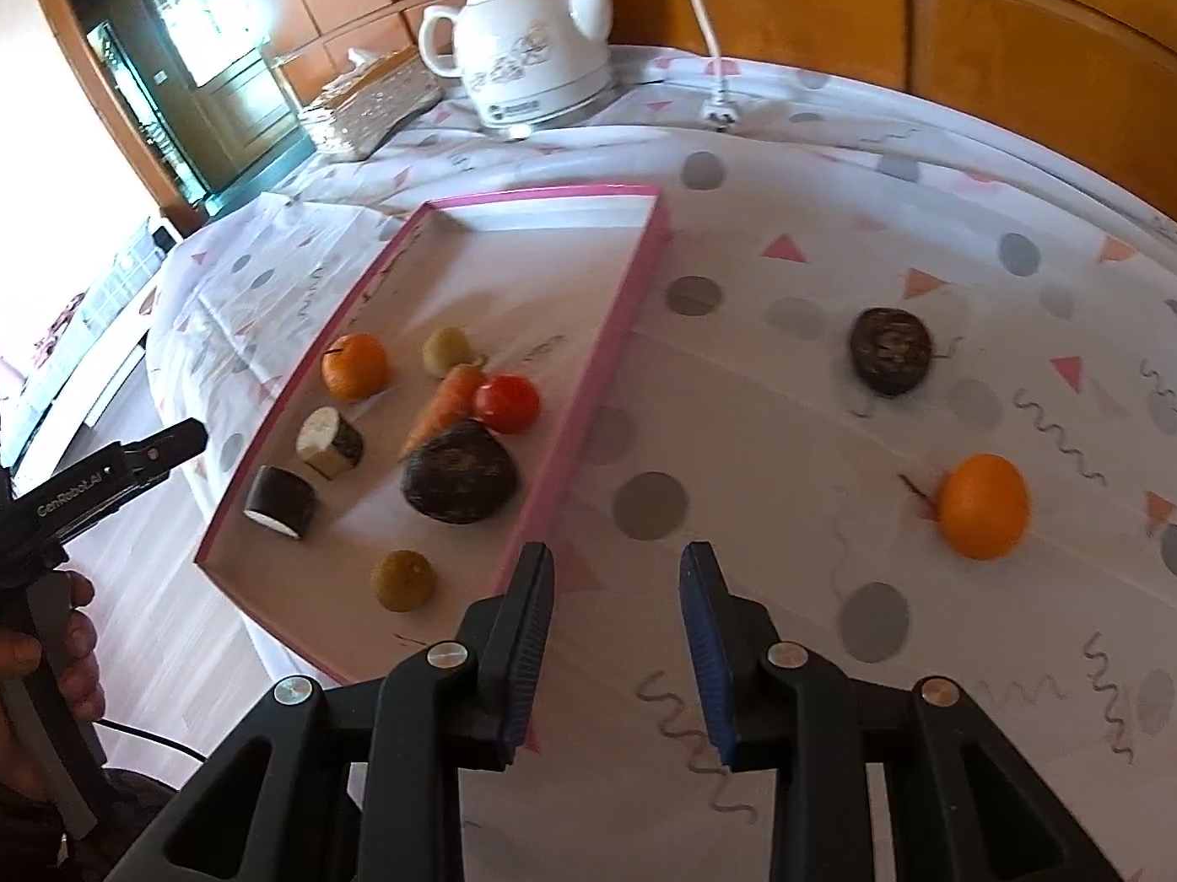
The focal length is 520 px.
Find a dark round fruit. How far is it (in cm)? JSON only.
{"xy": [891, 339], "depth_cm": 21.0}
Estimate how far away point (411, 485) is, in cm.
20.3
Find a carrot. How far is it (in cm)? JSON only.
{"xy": [444, 406], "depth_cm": 24.2}
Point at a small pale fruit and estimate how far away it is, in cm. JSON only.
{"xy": [446, 347], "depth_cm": 25.8}
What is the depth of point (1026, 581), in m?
0.157
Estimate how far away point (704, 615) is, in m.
0.089
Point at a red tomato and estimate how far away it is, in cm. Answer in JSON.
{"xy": [507, 402], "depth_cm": 22.4}
